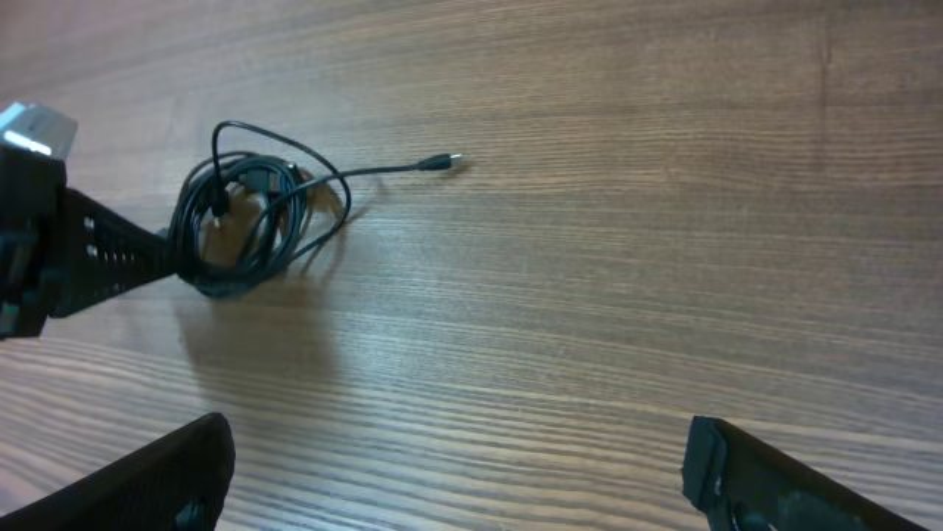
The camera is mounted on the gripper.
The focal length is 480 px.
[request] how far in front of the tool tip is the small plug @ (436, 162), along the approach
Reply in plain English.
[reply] Counting only the direction the gripper points, the small plug @ (436, 162) is ahead of the jaw tips by 245 millimeters.
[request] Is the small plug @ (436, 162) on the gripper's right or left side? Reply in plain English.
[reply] Compared with the jaws, the small plug @ (436, 162) is off to the left.
